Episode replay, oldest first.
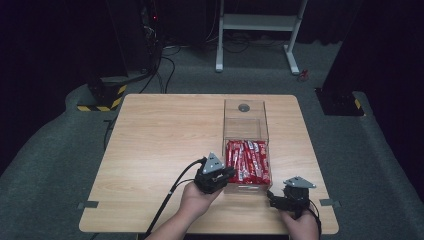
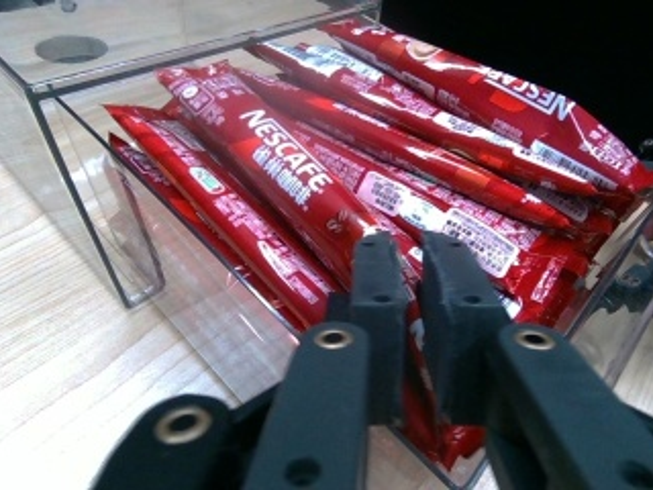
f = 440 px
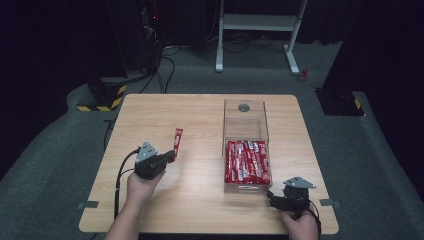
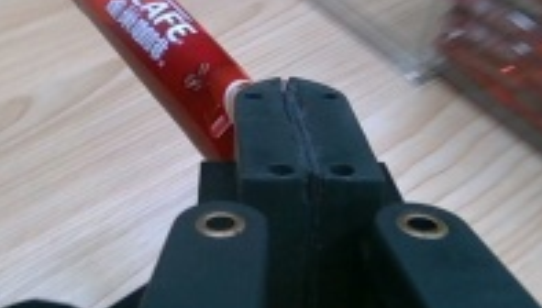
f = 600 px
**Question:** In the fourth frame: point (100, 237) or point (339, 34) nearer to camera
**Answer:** Point (100, 237)

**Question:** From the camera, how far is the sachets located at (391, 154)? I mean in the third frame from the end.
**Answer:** 15.1 cm

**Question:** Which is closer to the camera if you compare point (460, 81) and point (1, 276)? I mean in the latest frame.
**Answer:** Point (1, 276)

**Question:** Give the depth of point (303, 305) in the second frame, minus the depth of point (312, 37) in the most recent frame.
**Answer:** -20.5 cm

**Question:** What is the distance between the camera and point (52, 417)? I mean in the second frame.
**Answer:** 17.9 cm

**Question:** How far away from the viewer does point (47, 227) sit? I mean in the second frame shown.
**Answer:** 24.1 cm

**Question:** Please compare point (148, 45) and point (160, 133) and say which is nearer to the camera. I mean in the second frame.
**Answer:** Point (160, 133)

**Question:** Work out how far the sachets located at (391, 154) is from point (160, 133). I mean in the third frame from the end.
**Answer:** 7.6 cm

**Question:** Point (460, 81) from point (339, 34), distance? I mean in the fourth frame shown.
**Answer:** 6.4 cm

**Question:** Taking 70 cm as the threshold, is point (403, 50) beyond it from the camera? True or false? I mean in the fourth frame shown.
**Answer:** False

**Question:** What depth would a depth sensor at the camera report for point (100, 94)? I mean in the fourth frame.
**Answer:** 25.5 cm

